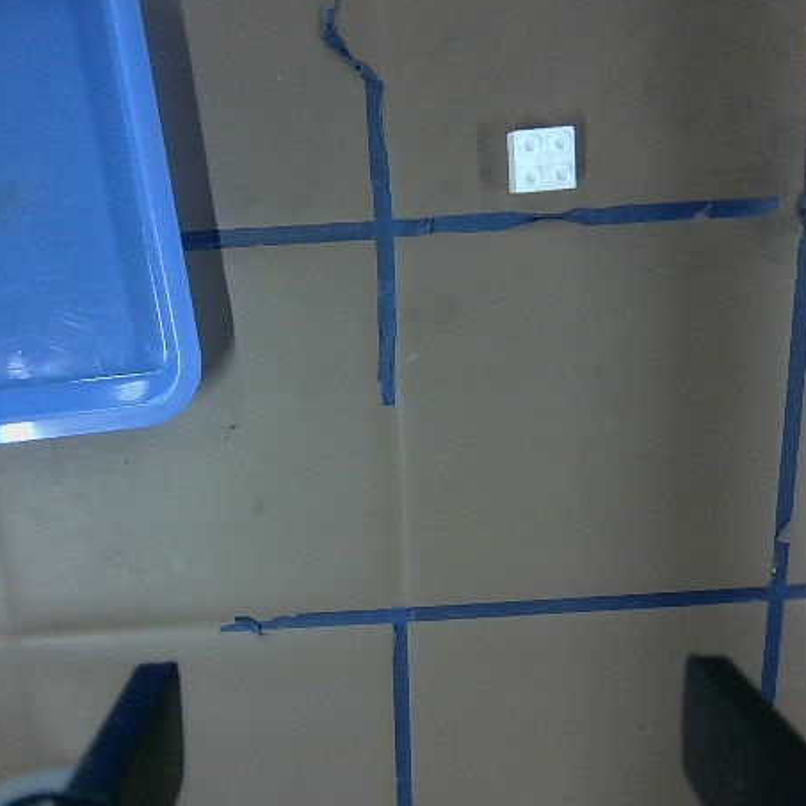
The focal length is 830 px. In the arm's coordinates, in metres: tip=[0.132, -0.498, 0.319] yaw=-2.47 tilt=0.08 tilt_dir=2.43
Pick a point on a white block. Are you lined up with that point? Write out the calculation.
White block: at (543, 152)
Where the gripper would land: (379, 373)
Offset right in the image: about 0.087 m
Offset up in the image: about 0.120 m
Image right, in the arm's axes = (cos(yaw), sin(yaw)) = (cos(-2.47), sin(-2.47)) = (-0.783, -0.622)
Image up, in the arm's axes = (-sin(yaw), cos(yaw)) = (0.622, -0.783)
Move = offset right * image right + offset up * image up = 0.087 * (-0.783, -0.622) + 0.120 * (0.622, -0.783) = (0.007, -0.148) m
New position = tip + move = (0.132, -0.498) + (0.007, -0.148) = (0.139, -0.646) m
Length of the move = sqrt(0.007^2 + (-0.148)^2) = 0.148 m
Lined up (within 0.02 m)? 0.148 >= 0.02, so no
